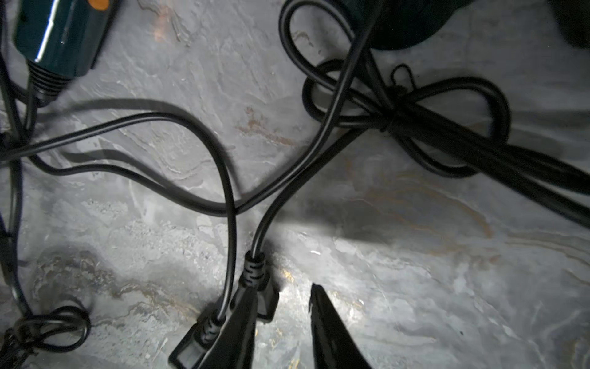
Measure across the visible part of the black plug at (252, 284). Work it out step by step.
True size: about 2.7 cm
Edges: (238, 280), (278, 292)
Apparent size = sqrt((278 - 238)^2 + (292 - 280)^2) = 42 px
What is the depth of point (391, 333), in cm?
11.9
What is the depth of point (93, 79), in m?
0.146
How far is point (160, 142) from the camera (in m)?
0.140
